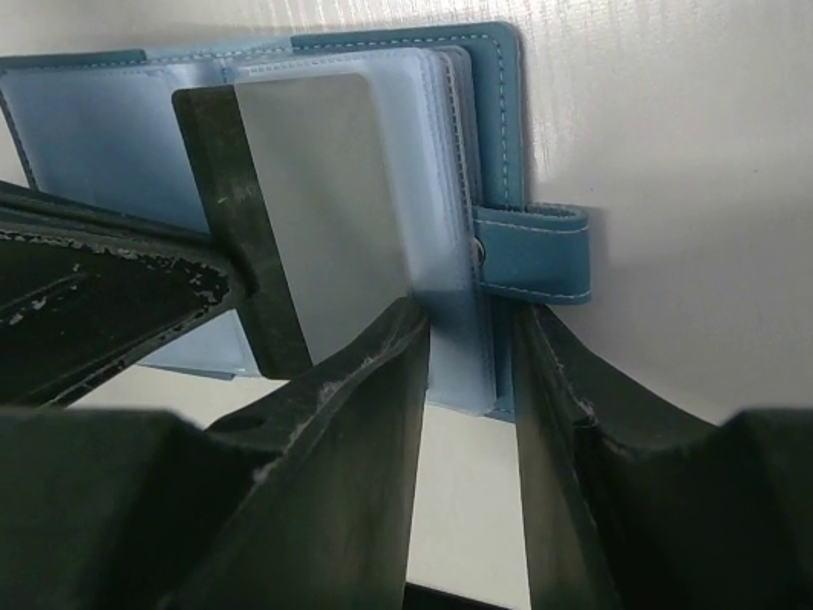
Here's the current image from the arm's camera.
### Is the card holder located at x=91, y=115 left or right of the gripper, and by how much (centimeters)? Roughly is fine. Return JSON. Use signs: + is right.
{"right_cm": -10}

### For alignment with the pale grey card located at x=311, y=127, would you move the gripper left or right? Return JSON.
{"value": "left"}

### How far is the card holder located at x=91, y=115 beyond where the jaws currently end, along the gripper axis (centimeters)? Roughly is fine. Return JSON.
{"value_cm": 5}

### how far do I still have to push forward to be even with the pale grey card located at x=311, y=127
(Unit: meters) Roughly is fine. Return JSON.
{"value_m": 0.03}

